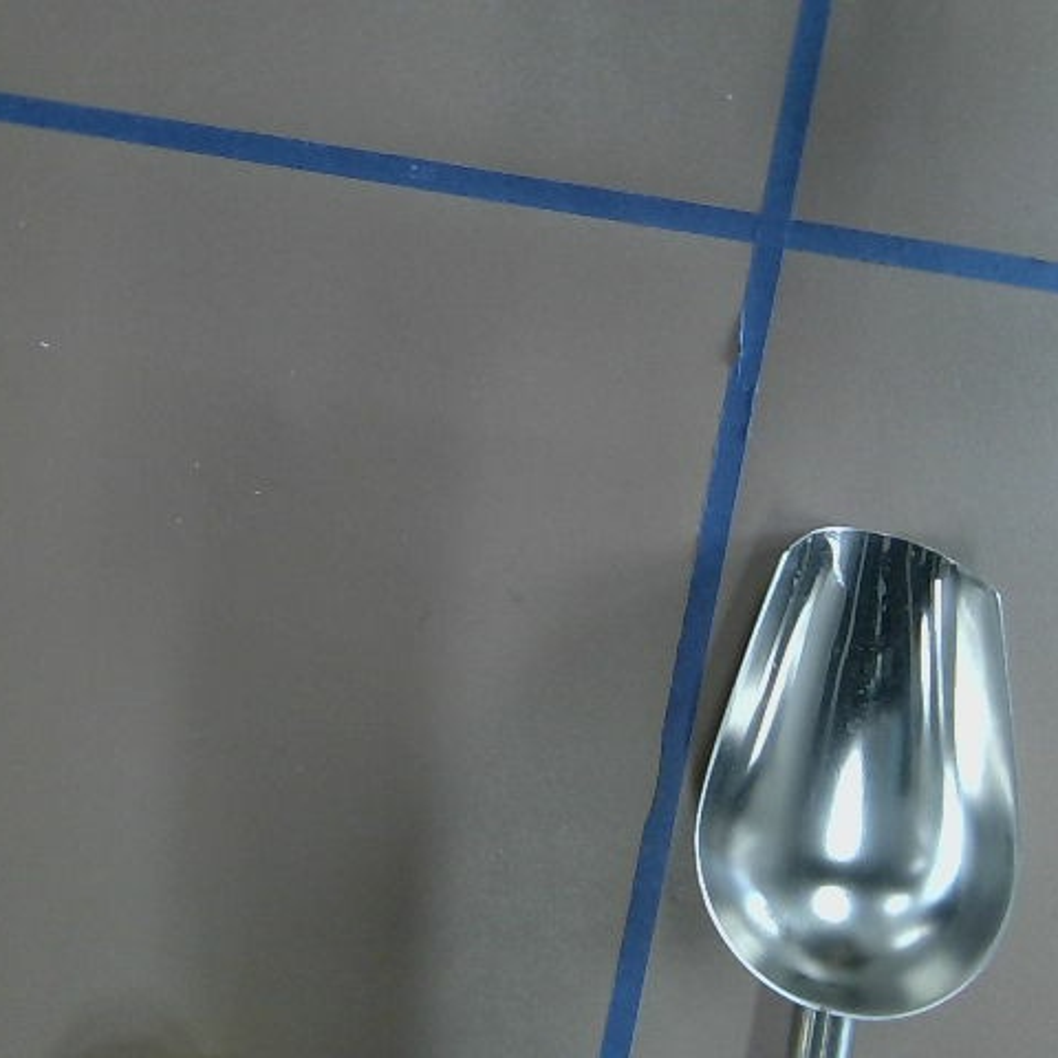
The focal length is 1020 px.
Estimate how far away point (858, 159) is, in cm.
34.2
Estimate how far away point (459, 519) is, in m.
0.35
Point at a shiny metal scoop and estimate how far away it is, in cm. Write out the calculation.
Location: (856, 814)
Opposite edges: (856, 530), (856, 1017)
Apparent size = 1017 - 530 = 487 px
Actual size: about 15.3 cm
Depth = focal length * actual size / apparent size = 1020 * 15.3 / 487 = 32.0 cm
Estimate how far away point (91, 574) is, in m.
0.36
